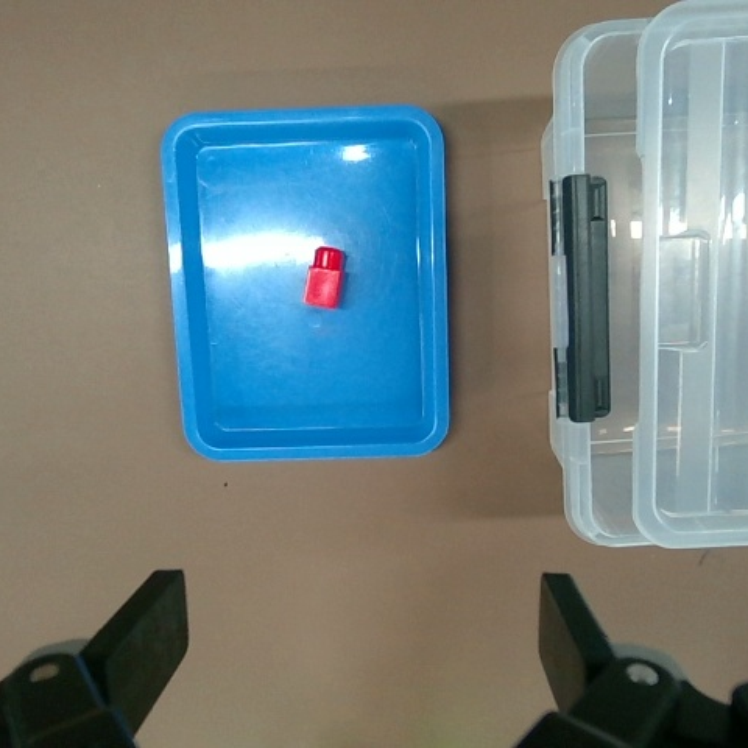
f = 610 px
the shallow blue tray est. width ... 27 cm
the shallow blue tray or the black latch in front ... the black latch
